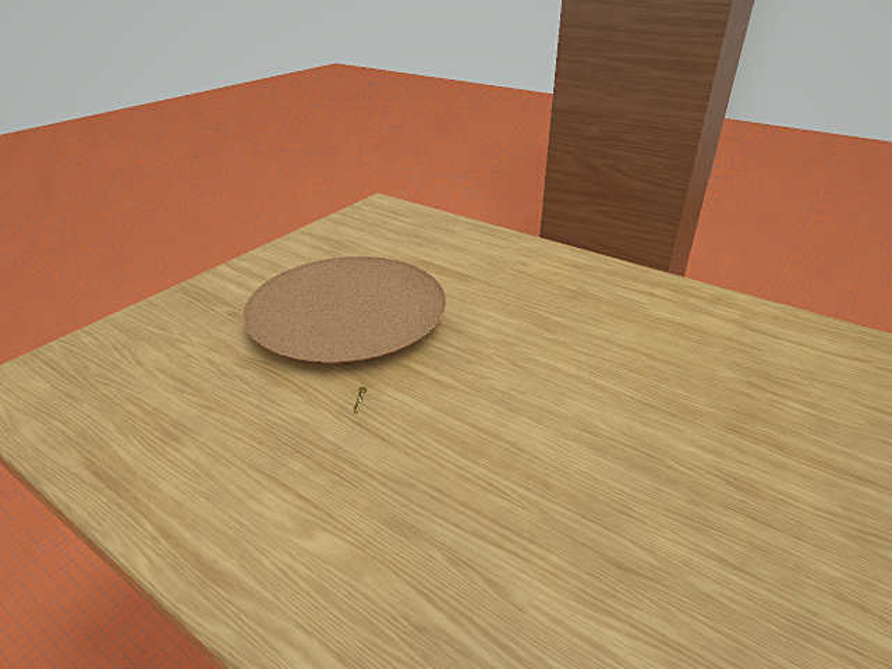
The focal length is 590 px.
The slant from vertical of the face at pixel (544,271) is 90 degrees.
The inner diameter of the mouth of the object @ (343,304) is 234 millimeters.
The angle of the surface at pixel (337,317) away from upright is 90 degrees.
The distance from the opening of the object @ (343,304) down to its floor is 16 millimeters.
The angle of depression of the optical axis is 34 degrees.
